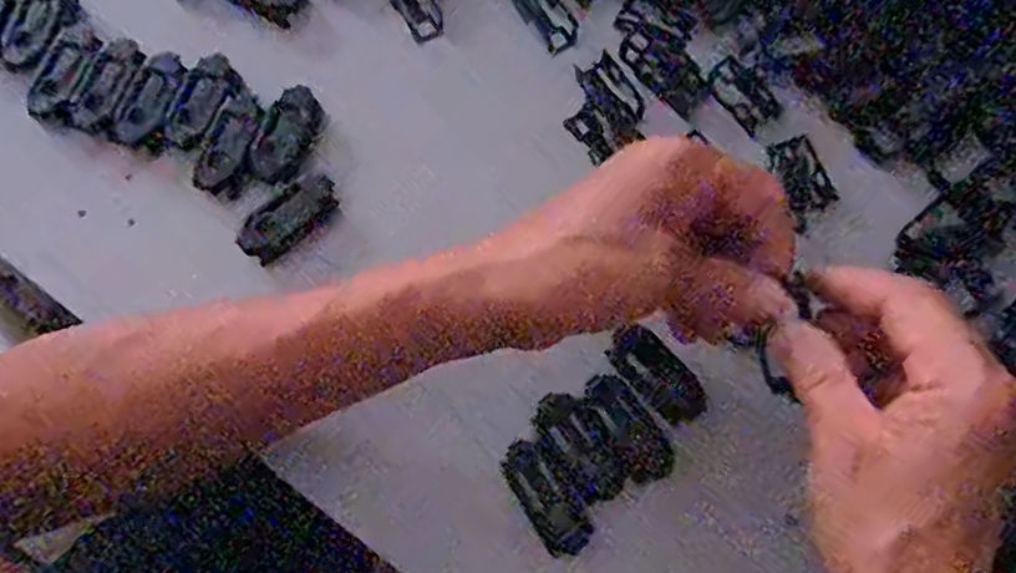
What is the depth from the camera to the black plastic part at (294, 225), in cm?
35.0
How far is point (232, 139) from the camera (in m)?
0.355
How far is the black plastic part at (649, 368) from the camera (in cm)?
33.4
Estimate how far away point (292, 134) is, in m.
0.357
